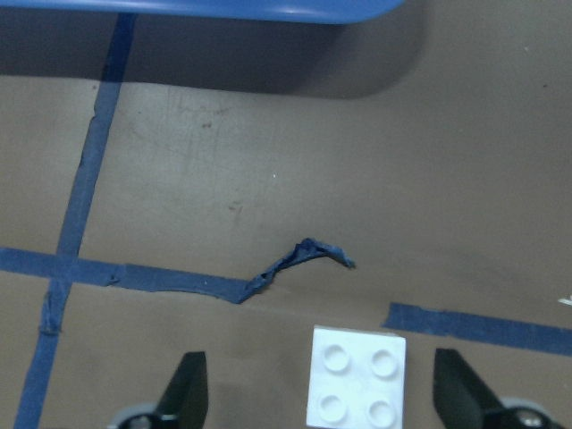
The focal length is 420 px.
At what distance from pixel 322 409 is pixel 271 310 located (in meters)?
0.043

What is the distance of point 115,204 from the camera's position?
18.0 cm

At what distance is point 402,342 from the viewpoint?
0.144m

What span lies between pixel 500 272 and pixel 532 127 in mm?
64

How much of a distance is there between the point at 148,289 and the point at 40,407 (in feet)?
0.202

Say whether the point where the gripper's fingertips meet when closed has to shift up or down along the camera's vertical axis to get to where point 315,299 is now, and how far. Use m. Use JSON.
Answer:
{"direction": "up", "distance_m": 0.023}

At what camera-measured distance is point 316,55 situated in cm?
18.8

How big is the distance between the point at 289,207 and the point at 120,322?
3.28 inches

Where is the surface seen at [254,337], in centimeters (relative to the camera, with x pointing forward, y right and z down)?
(16.5, -1.3, 4.9)

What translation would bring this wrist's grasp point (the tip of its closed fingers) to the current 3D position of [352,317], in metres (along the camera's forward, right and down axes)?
(0.004, 0.014, -0.017)

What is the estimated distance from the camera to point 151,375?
164 mm

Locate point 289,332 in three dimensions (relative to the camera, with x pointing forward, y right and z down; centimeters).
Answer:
(16.4, 0.0, 4.6)

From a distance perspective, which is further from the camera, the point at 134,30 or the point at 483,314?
the point at 134,30

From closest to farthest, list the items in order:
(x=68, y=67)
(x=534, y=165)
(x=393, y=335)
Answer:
(x=393, y=335) → (x=534, y=165) → (x=68, y=67)

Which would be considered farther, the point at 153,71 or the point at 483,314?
the point at 153,71

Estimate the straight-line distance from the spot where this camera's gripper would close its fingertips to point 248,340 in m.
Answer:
0.029

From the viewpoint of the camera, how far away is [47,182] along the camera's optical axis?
0.184m

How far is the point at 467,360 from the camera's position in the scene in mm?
158

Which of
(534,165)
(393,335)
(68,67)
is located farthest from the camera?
(68,67)

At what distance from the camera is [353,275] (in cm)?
16.7

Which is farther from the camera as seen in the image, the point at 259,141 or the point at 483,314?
the point at 259,141

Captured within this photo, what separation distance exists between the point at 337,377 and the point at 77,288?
11.2 cm

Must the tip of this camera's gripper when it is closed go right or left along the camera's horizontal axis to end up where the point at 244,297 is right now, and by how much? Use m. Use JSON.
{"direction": "left", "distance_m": 0.029}

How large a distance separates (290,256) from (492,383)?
3.55 inches

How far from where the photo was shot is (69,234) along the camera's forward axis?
178 millimetres

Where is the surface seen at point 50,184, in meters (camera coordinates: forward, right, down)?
(0.183, -0.105, -0.013)

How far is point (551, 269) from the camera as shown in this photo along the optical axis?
0.164 metres
